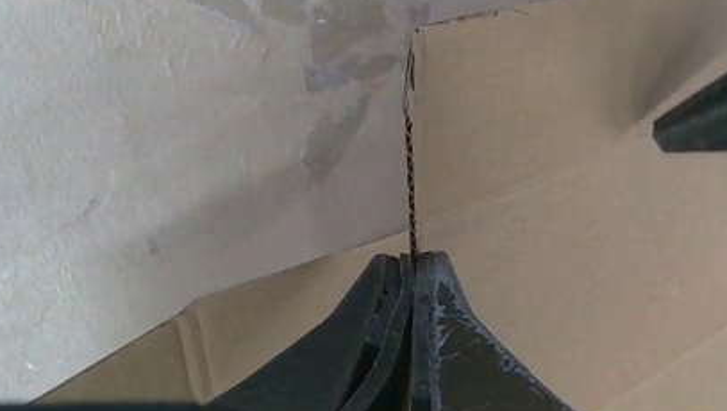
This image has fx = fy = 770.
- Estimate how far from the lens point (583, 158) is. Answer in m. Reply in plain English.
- Depth: 0.191 m.
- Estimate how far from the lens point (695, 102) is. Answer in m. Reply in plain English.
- Depth: 0.174 m.
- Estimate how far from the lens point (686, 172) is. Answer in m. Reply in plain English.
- Depth: 0.214 m.
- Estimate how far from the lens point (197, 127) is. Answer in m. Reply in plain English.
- Depth: 0.245 m.
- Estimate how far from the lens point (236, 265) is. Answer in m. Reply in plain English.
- Depth: 0.251 m.
